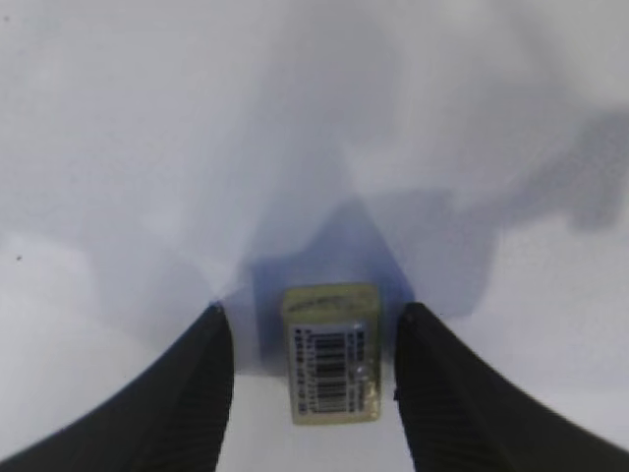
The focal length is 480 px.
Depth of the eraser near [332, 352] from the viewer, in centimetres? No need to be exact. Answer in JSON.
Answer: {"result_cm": 11}
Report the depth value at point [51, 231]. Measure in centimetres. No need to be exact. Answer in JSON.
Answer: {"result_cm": 11}
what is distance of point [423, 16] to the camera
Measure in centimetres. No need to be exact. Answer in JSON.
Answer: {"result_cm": 10}
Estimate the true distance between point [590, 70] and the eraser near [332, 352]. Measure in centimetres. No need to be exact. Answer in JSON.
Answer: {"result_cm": 8}
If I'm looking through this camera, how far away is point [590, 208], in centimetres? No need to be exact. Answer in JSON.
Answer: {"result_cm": 11}
